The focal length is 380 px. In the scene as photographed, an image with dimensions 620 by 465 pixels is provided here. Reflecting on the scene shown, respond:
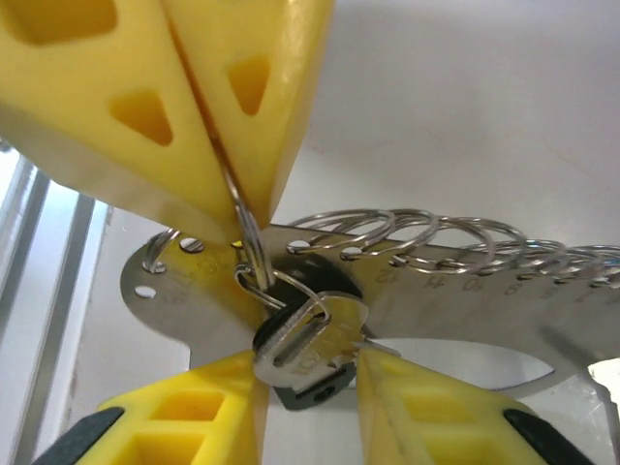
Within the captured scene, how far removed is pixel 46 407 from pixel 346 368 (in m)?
0.138

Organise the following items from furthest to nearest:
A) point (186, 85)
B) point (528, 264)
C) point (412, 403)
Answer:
point (528, 264) > point (412, 403) > point (186, 85)

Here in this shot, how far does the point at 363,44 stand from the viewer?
22.1 centimetres

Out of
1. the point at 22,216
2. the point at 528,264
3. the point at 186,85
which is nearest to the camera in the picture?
the point at 186,85

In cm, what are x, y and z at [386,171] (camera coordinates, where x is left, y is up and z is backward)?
(-3.8, 2.9, -18.4)

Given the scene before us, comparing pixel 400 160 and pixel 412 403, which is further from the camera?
pixel 400 160

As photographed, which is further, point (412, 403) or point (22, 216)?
point (22, 216)

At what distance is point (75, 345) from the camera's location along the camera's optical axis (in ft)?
0.548

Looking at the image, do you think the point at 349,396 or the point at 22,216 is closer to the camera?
the point at 349,396

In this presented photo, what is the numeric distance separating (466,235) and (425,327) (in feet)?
0.260

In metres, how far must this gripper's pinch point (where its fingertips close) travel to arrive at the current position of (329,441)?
0.064

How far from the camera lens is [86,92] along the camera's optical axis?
0.038 meters

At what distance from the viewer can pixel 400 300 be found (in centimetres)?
9.3

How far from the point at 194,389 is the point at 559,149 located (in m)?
0.190

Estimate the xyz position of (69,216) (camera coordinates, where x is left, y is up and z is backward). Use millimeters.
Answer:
(124, 8, -196)

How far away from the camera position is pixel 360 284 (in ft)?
0.287

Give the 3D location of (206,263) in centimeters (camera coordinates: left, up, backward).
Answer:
(2.1, -0.6, -7.8)

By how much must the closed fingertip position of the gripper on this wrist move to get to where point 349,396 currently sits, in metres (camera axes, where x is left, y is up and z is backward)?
(-0.014, -0.029, -0.051)

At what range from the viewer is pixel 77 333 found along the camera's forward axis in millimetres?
169

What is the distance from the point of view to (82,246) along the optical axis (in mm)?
188

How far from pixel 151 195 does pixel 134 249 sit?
0.154m

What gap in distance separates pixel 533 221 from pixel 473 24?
12.6 centimetres

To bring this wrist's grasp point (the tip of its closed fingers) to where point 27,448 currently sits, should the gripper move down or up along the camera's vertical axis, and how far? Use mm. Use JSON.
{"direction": "down", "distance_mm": 53}

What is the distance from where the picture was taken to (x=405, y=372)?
77 millimetres

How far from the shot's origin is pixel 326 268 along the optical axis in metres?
0.083

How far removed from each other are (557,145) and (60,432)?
253 mm

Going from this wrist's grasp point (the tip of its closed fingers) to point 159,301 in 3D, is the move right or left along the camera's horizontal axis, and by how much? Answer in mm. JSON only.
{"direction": "left", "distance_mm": 34}
